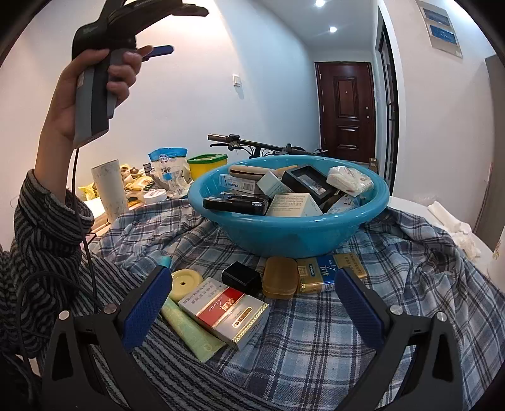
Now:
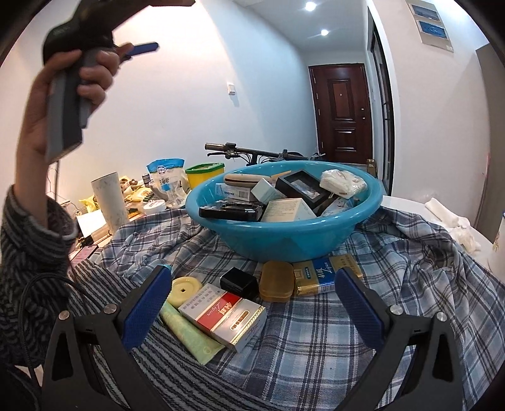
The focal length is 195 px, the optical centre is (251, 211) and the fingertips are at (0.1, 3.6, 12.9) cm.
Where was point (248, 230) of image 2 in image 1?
[253, 224]
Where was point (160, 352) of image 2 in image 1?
[159, 349]
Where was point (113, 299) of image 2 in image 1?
[111, 291]
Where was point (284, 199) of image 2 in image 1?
[290, 194]
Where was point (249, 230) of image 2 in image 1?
[254, 223]
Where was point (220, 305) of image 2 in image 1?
[222, 301]
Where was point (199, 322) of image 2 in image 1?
[200, 318]
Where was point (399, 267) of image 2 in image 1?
[402, 269]
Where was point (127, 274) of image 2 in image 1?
[126, 265]
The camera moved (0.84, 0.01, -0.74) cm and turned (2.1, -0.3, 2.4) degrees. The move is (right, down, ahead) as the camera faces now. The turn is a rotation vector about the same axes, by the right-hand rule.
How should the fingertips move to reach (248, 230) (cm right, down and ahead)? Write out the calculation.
Same point in image 1: (253, 224)
Lens distortion: small
Without the rotation = (253, 224) rotated by (-2.1, 0.3, -2.4) degrees = (255, 231)
Parallax in x = 255 - 248 = 7 px, too small to triangulate
Estimated depth ≈ 20.3 cm
Right of the camera = (x - centre x) · depth / focal length = (248 - 251) · 20.3 / 195 = -0.3 cm
Down from the camera = (y - centre y) · depth / focal length = (230 - 211) · 20.3 / 195 = 2.0 cm
From the fingertips = (right, down, depth) - fingertips = (-0.3, 2.0, 20.3) - (0.1, 3.6, 12.9) = (-0.4, -1.6, 7.4) cm
Between the fingers? no
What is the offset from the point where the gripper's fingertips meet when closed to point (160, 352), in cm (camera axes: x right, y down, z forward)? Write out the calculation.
Same point in image 1: (159, 349)
Lens distortion: too large to triangulate
Estimated depth ≈ 13.9 cm
Right of the camera ≈ -9.1 cm
Down from the camera ≈ 14.1 cm
From the fingertips = (right, down, depth) - fingertips = (-9.1, 14.1, 13.9) - (0.1, 3.6, 12.9) = (-9.2, 10.5, 1.0) cm
Between the fingers? no
